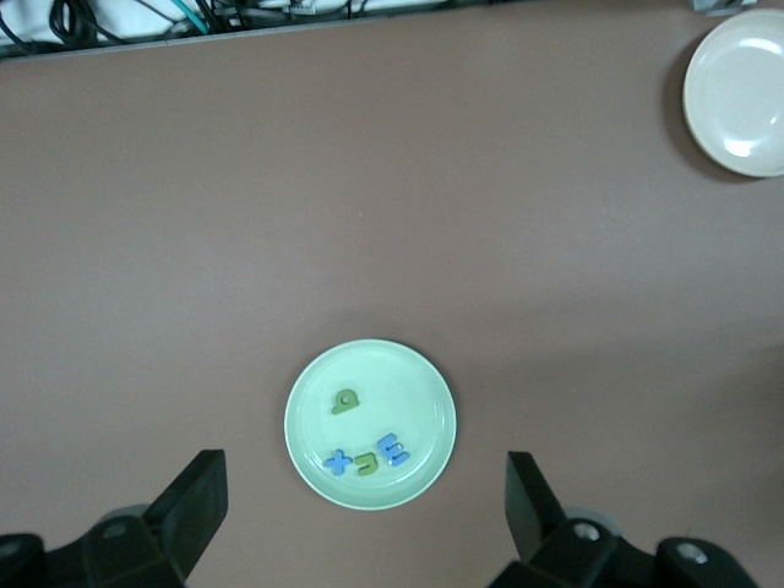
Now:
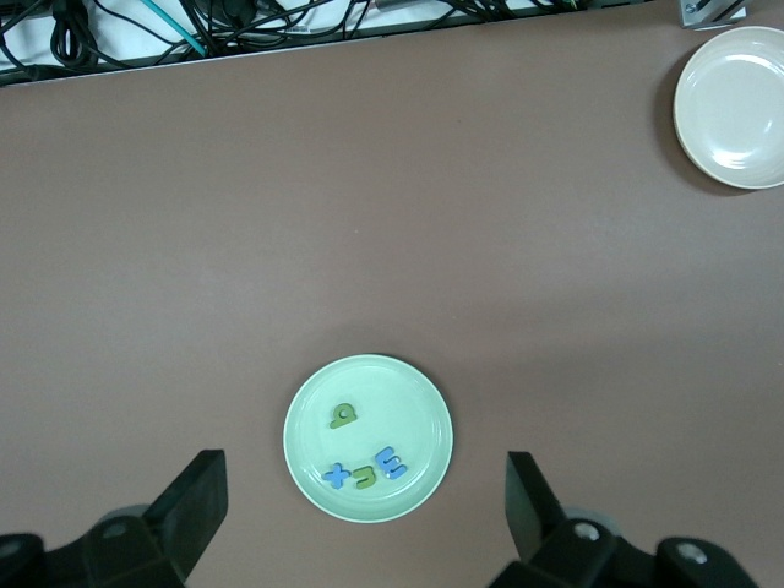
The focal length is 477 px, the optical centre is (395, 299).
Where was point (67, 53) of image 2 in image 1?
[66, 28]
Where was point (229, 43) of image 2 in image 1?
[232, 21]
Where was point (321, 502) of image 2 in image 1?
[322, 489]
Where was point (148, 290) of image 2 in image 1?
[148, 273]
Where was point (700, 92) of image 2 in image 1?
[709, 78]
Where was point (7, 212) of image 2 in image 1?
[4, 191]
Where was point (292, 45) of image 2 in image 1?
[296, 25]
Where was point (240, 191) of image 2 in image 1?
[242, 173]
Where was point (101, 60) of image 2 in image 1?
[100, 36]
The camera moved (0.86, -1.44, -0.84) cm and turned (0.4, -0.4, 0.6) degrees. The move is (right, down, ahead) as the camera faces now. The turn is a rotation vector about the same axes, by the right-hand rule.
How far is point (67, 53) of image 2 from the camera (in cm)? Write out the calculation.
In image 1: (66, 28)
Lens distortion: small
Without the rotation = (66, 28) rotated by (-0.4, 0.4, -0.6) degrees = (69, 37)
Disparity in y = 37 - 53 = -16 px
Pixels from centre = 37 - 299 = -262 px
Depth = (focal length · move down - pixels from centre · move ahead) / disparity = (477 · (-1.44) - (-262) · (-0.84)) / (-16) = (-686.88 - 220.08) / (-16) = -906.96 / (-16) = 56.7 cm
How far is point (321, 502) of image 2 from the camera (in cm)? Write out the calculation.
In image 1: (322, 489)
Lens distortion: small
Without the rotation = (322, 489) rotated by (-0.4, 0.4, -0.6) degrees = (327, 493)
Disparity in y = 493 - 502 = -9 px, too small to triangulate
Depth ≈ 56.8 cm
